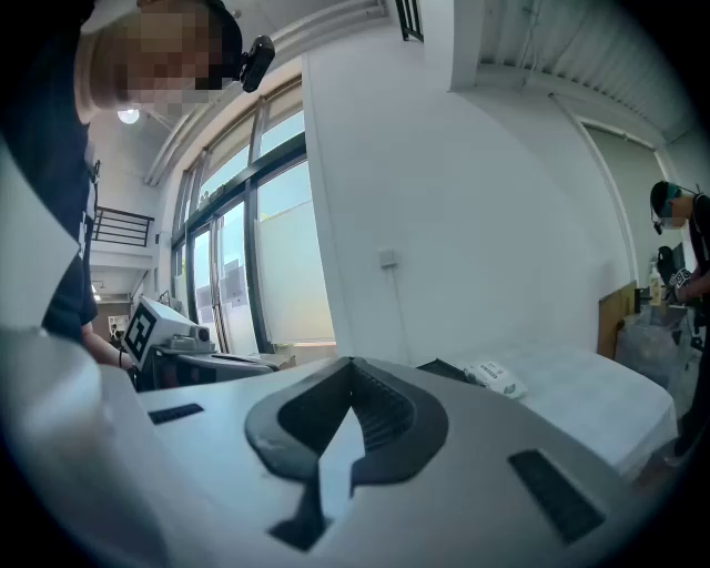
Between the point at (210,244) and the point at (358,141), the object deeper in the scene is the point at (210,244).
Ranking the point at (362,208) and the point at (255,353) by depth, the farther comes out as the point at (255,353).
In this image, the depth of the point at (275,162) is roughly 148 cm.
